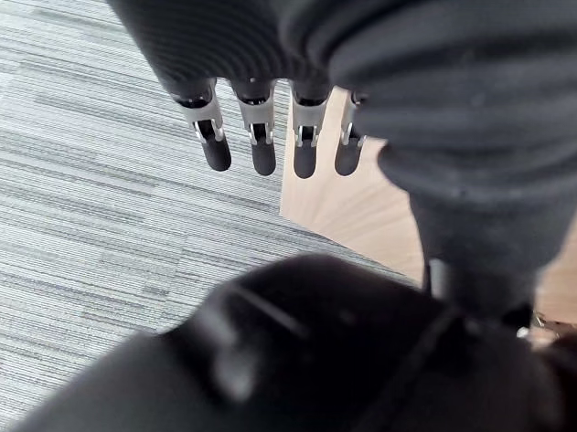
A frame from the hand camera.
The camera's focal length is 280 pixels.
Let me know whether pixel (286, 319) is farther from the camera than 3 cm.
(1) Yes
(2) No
(1) Yes
